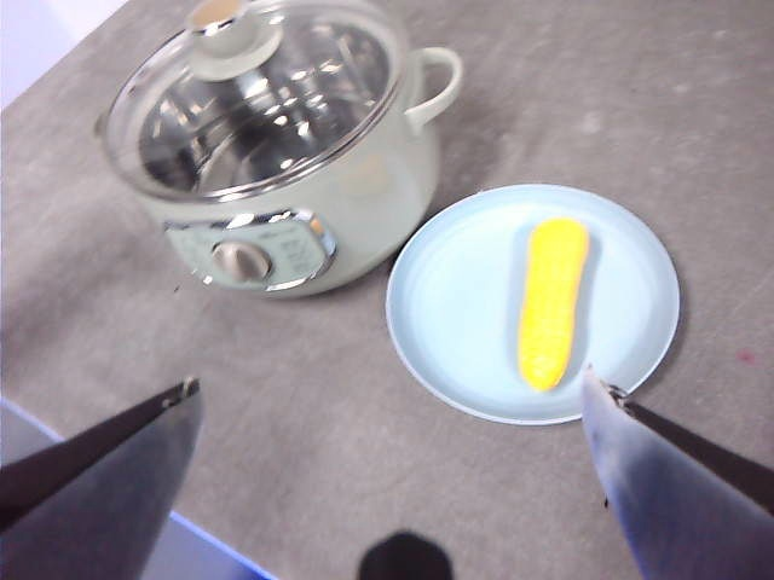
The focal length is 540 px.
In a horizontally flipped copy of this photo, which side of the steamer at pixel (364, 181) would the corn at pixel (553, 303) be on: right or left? left
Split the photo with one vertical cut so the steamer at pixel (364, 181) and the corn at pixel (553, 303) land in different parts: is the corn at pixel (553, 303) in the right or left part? right
